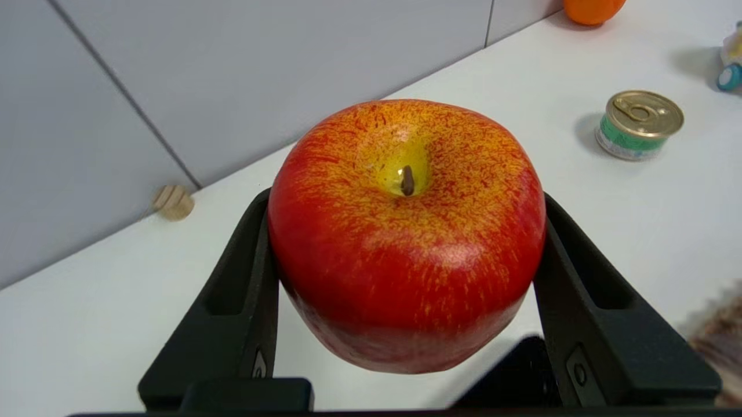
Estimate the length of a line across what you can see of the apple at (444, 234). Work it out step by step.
Physical size ≈ 6.6 cm
Edge pixels: (271, 242), (545, 230)
Size in pixels = √((545 − 271)² + (242 − 230)²) = 274 px
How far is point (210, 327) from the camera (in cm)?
7.2
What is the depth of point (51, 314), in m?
0.344
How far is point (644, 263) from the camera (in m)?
0.315
